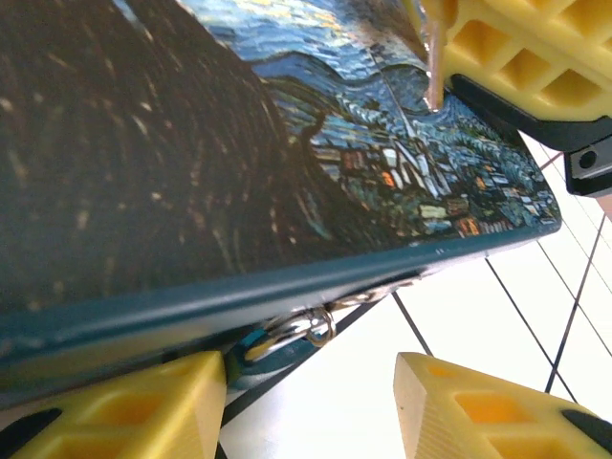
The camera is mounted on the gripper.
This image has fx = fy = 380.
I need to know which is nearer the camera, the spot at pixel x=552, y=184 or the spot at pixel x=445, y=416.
The spot at pixel x=445, y=416.
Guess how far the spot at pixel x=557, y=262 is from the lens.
About 314 mm.
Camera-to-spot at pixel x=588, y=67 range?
About 78 mm.
